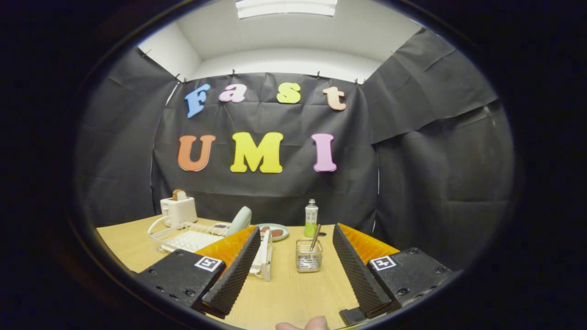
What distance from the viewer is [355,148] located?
1042 millimetres

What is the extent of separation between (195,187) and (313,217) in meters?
0.820

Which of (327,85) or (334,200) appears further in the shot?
(327,85)

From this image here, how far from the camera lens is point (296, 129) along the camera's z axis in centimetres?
103.2

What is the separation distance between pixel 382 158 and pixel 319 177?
500mm

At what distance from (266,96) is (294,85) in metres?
0.279

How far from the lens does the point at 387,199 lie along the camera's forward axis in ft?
2.841

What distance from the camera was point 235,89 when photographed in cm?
96.5

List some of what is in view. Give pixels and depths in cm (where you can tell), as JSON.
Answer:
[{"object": "basket", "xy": [309, 255], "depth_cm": 34.2}, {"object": "dish rack", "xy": [183, 238]}]

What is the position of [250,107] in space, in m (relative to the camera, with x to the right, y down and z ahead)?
(-0.353, -0.519, 0.979)

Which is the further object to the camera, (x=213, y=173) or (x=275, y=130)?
(x=275, y=130)

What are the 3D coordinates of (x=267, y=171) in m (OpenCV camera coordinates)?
(-0.201, 0.024, 0.956)

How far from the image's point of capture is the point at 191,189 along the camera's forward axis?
83.4 centimetres

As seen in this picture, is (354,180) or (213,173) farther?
(354,180)

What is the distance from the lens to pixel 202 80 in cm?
89.5

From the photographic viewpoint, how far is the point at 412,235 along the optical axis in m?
0.549

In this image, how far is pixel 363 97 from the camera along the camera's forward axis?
3.663ft

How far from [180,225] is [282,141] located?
85.4 centimetres
